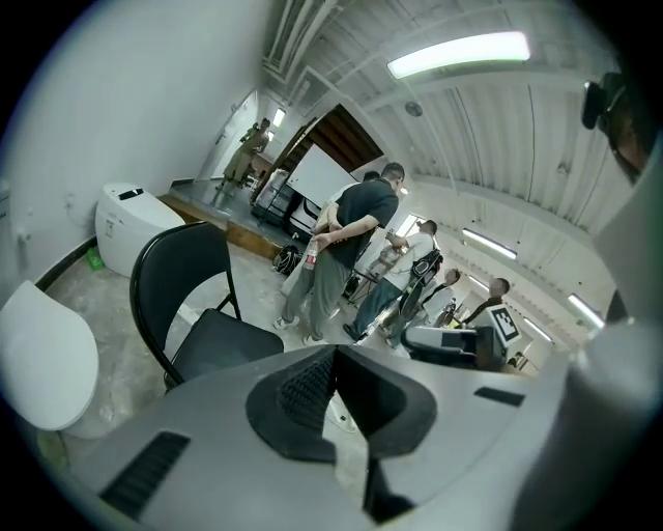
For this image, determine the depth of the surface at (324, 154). 8.5ft
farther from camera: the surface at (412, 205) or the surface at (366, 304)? The surface at (412, 205)
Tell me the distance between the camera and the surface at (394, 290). 6.0ft
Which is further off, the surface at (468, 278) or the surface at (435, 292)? The surface at (468, 278)
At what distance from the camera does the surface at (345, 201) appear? 3.9ft
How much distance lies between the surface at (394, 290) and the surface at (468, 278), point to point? 14.3ft
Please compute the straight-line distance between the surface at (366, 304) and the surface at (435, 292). 4.3ft
